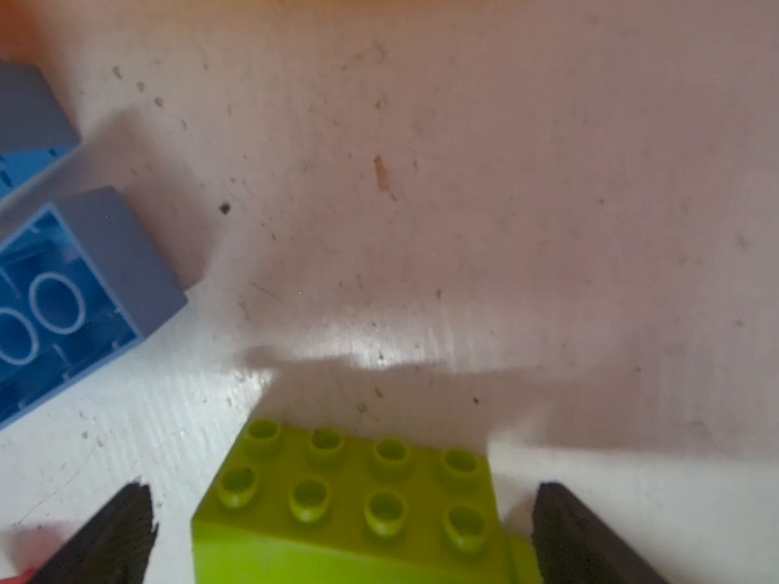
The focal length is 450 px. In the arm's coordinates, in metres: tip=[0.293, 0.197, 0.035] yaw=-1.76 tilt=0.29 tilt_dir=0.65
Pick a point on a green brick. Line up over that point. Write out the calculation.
Green brick: at (414, 578)
Going straight down, the gripper lands at: (343, 470)
Gap right in the image ≈ 0.016 m
Gap up in the image ≈ -0.011 m
Image right, in the arm's axes = (cos(yaw), sin(yaw)) = (cos(-1.76), sin(-1.76)) = (-0.188, -0.982)
Image up, in the arm's axes = (-sin(yaw), cos(yaw)) = (0.982, -0.188)
Move = gap right × image right + gap up × image up = 0.016 × (-0.188, -0.982) + (-0.011) × (0.982, -0.188) = (-0.014, -0.014) m
New position = tip + move = (0.293, 0.197) + (-0.014, -0.014) = (0.279, 0.183) m
Distance to move = √((-0.014)² + (-0.014)²) = 0.01980 m
Lined up before moving (within 0.02 m)? 0.01980 < 0.02, so yes
